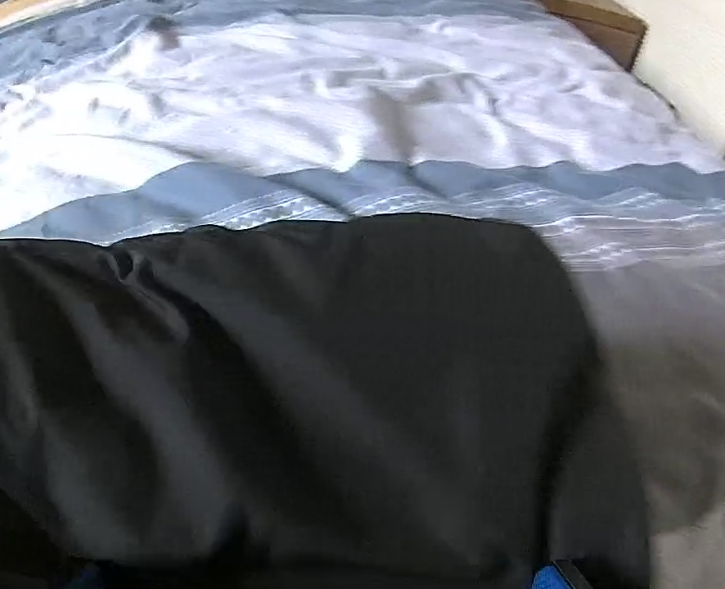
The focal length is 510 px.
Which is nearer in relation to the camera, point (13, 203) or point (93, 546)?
point (93, 546)

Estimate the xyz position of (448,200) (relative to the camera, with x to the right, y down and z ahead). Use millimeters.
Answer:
(53, -60, 306)

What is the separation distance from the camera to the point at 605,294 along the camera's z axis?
267 mm

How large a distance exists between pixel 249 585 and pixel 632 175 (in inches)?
15.20

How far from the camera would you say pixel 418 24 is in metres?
0.529

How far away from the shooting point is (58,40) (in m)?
0.536

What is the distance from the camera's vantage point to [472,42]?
1.650ft

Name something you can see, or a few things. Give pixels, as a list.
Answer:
- wooden nightstand [595,18]

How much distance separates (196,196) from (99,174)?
0.091 metres

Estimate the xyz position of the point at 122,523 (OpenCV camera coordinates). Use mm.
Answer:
(-51, 46, 89)

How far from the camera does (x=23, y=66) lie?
1.602 feet

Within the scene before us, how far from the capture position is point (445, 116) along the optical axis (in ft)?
1.249

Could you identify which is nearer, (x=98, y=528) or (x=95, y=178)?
(x=98, y=528)

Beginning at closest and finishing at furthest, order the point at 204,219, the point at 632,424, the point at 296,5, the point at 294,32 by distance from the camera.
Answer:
1. the point at 632,424
2. the point at 204,219
3. the point at 294,32
4. the point at 296,5

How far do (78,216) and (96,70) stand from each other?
263mm

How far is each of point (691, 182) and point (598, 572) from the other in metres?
0.387

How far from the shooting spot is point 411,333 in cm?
10.6

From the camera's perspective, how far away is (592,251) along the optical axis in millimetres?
289
